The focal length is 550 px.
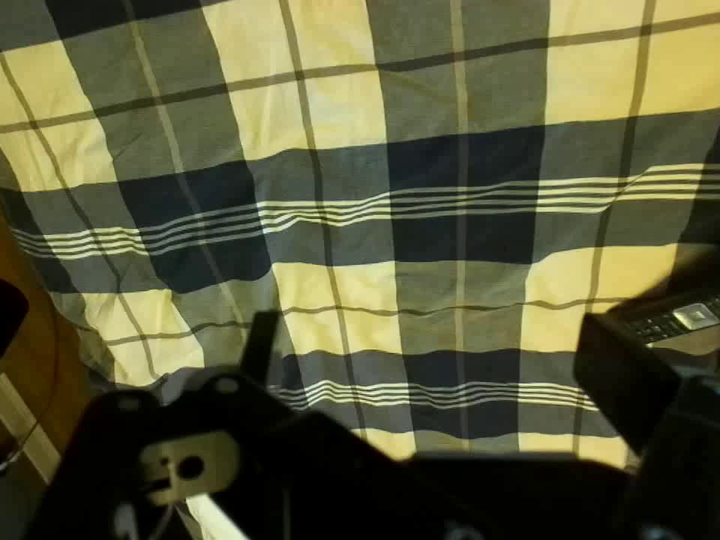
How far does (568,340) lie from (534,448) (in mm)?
218

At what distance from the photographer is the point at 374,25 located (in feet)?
1.666

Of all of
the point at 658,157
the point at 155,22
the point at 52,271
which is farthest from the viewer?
the point at 52,271

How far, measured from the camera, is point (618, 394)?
142 mm

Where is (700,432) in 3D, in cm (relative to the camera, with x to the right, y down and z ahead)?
(5.7, 2.7, 9.7)

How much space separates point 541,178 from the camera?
1.908 feet

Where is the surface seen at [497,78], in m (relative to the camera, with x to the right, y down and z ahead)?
(0.128, -0.180, 0.527)

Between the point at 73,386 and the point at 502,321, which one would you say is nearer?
the point at 502,321

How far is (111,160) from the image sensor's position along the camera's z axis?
61.7 centimetres

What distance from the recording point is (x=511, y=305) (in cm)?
68.5

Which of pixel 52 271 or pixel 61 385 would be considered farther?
pixel 61 385

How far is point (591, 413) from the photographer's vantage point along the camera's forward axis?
2.560 feet

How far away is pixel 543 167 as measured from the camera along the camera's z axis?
1.886 ft

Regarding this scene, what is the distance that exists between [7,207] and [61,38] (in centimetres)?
26.1

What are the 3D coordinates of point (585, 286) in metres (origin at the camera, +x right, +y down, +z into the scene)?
(0.261, 0.020, 0.661)

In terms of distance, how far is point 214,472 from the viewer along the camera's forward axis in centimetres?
11.5

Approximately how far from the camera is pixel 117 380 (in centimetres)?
84.3

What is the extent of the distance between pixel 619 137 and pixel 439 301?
26.5 centimetres

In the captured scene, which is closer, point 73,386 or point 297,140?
point 297,140

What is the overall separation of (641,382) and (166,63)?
1.781 ft

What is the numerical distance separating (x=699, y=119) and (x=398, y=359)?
16.99 inches

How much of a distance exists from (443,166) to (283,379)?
0.401 m

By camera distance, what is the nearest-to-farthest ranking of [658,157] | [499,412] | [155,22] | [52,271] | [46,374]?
[155,22]
[658,157]
[52,271]
[499,412]
[46,374]
